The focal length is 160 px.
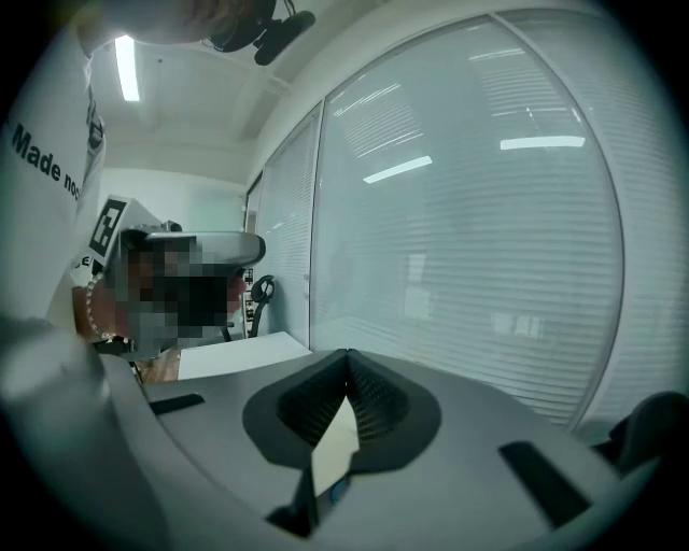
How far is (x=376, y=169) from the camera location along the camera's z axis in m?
0.519

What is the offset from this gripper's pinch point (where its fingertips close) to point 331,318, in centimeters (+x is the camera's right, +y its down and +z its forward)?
(-5.3, 14.0, 57.5)

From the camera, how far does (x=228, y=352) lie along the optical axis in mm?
630

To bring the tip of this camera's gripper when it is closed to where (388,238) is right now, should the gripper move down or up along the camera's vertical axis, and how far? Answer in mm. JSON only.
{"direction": "up", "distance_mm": 162}

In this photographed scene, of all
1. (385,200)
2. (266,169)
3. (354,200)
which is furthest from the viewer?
(266,169)

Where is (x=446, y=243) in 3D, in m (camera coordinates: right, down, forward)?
(0.258, -0.074, 0.376)

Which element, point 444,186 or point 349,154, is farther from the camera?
point 349,154

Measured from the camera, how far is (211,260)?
0.106 metres

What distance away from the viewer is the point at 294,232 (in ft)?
2.914

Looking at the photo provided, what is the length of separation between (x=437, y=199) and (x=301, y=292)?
70.9 cm

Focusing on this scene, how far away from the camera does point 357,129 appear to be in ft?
1.865

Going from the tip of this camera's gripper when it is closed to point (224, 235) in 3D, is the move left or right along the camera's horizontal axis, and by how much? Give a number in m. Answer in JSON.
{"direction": "left", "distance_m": 0.089}

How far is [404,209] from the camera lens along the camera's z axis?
45.6cm

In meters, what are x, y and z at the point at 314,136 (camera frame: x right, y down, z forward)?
(-0.177, -0.800, 0.785)

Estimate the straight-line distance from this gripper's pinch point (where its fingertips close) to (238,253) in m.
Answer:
0.105

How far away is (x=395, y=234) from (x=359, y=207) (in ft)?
0.617

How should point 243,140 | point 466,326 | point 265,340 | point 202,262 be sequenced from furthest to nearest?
point 243,140
point 265,340
point 466,326
point 202,262

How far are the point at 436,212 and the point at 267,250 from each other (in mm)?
1175

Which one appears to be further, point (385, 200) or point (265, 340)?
point (265, 340)

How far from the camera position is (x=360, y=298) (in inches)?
22.75

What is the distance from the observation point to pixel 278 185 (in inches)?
43.57

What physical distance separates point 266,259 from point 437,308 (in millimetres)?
1203

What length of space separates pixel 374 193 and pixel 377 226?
0.402 ft

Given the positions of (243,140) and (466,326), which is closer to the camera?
(466,326)

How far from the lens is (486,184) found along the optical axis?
29.1 centimetres

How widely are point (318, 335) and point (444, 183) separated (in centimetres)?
76.5

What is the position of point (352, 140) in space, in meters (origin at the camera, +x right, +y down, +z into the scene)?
(0.032, -0.571, 0.591)
